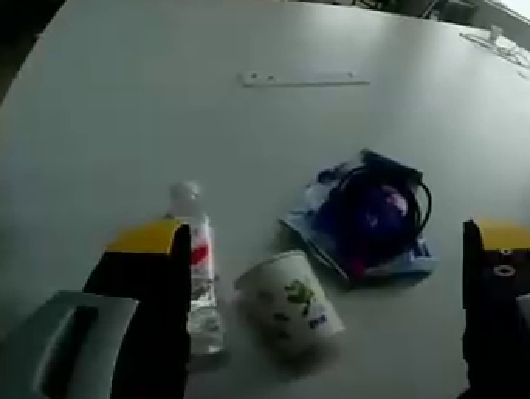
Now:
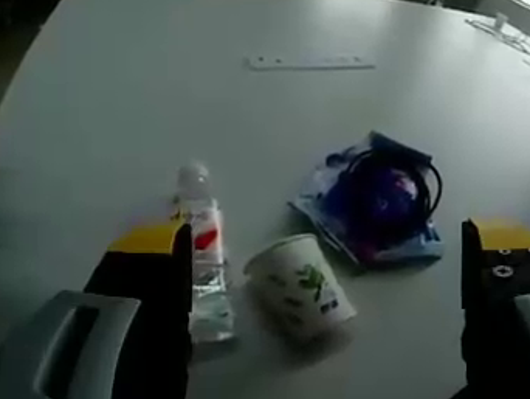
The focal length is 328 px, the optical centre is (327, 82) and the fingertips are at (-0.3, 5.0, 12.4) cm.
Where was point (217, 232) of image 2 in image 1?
[208, 249]
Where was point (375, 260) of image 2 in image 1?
[365, 276]
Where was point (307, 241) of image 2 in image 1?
[297, 258]
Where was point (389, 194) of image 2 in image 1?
[379, 211]
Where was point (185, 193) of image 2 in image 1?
[177, 210]
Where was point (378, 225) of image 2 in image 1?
[368, 242]
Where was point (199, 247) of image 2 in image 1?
[190, 263]
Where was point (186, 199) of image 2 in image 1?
[178, 215]
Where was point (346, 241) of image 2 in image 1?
[336, 257]
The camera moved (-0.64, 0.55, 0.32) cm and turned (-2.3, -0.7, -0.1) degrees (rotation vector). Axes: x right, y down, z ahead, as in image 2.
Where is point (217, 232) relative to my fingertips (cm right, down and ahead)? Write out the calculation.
Match in image 1: (208, 249)
Lens distortion: too large to triangulate
Depth by eye: about 23.5 cm
Right of the camera: about -8.9 cm
Down from the camera: about 12.1 cm
From the fingertips = (right, down, depth) - fingertips = (-8.9, 12.1, 23.5) - (-0.3, 5.0, 12.4) = (-8.6, 7.1, 11.1) cm
Is that point where the fingertips would close? no
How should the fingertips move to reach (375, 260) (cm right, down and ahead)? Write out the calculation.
Match in image 1: (365, 276)
Lens distortion: too large to triangulate
Depth by eye: about 28.8 cm
Right of the camera: about 4.8 cm
Down from the camera: about 17.5 cm
From the fingertips = (right, down, depth) - fingertips = (4.8, 17.5, 28.8) - (-0.3, 5.0, 12.4) = (5.1, 12.5, 16.4) cm
Is that point where the fingertips would close? no
